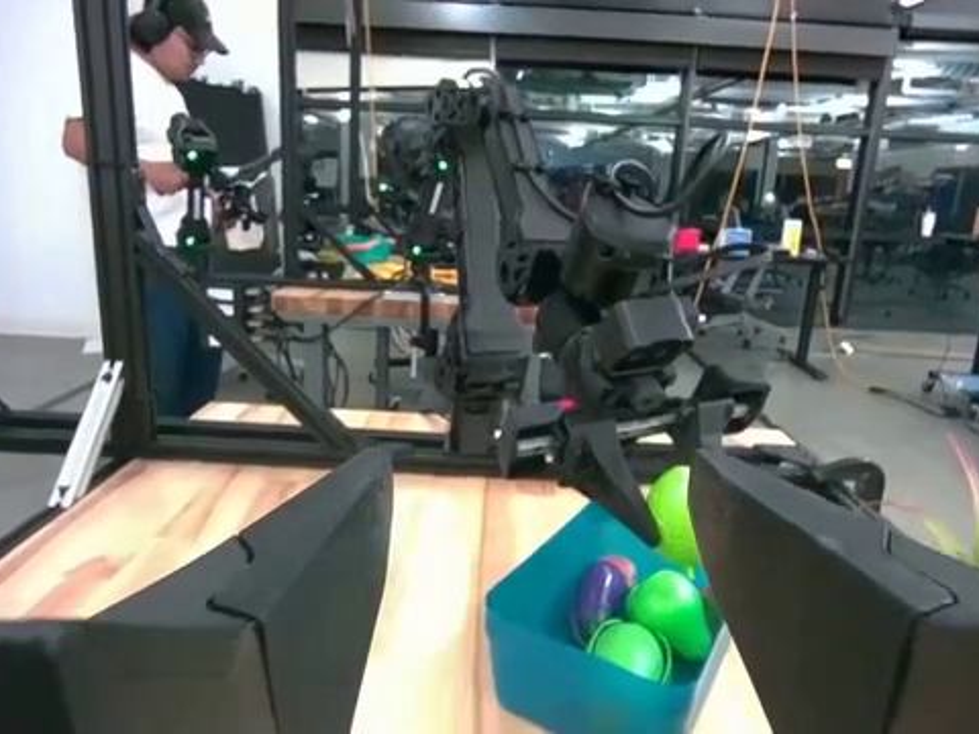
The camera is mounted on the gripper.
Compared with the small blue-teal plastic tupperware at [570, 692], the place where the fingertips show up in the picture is higher.
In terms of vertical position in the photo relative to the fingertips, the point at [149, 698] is further down.
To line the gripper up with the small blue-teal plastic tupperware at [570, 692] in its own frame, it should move 0.028 m right and 0.233 m down.
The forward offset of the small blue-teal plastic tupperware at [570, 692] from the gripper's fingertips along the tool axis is 0.172 m.
